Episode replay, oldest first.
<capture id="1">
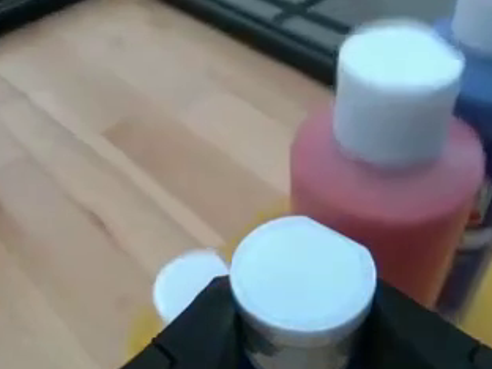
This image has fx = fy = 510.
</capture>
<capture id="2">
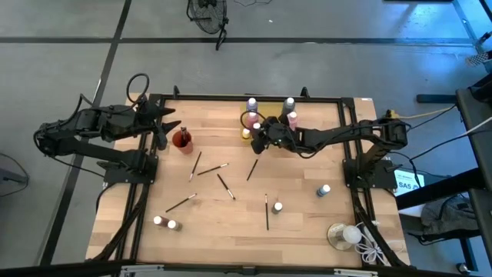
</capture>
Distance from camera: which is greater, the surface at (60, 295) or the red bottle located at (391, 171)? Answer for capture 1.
the surface at (60, 295)
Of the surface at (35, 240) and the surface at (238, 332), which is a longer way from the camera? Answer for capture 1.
the surface at (35, 240)
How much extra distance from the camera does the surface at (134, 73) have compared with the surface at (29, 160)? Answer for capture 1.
around 6.4 centimetres
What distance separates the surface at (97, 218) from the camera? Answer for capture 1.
around 30.9 centimetres
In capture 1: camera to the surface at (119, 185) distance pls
around 32.8 centimetres
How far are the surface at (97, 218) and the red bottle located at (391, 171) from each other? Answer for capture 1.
around 23.1 centimetres
